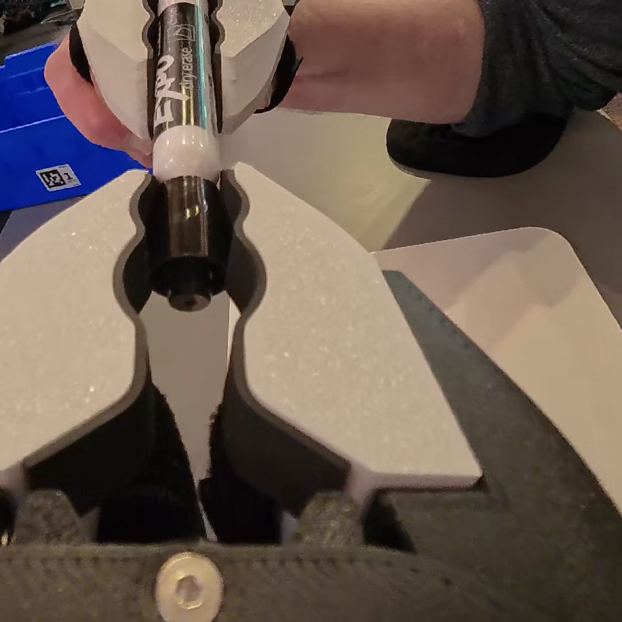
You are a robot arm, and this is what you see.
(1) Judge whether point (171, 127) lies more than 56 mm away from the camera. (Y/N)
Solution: Y
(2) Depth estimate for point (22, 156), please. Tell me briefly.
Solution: About 483 mm.
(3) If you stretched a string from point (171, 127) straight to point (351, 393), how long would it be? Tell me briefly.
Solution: ~85 mm
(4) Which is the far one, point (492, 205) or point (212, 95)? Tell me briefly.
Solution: Farther: point (492, 205)
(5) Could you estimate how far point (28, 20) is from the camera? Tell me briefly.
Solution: Estimated at 3413 mm.
